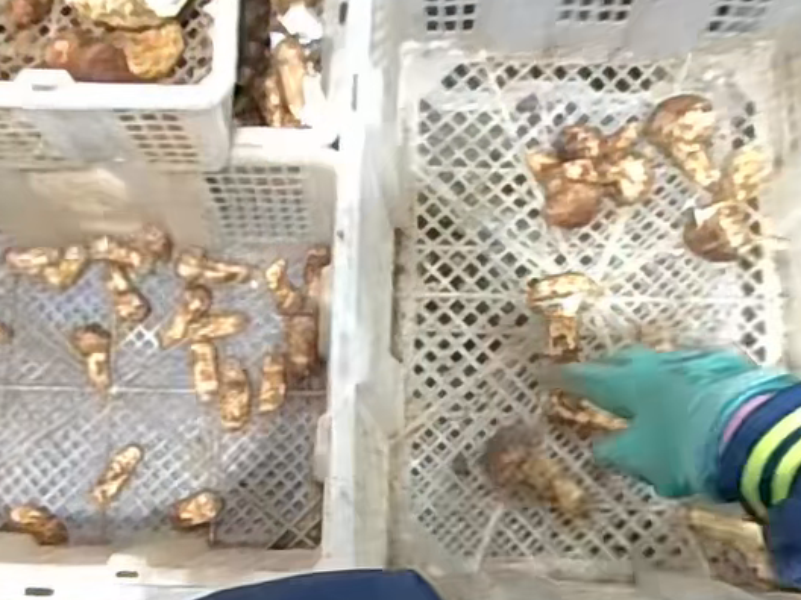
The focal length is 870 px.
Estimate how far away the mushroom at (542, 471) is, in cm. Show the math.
Edges: (498, 428), (573, 521)
Real span ≈ 8.6 cm
Span in the image = √((573 - 498)² + (521 - 428)²) = 119 px
Depth = focal length × real span / span in the image = 870 × 8.6 / 119 = 62.9 cm
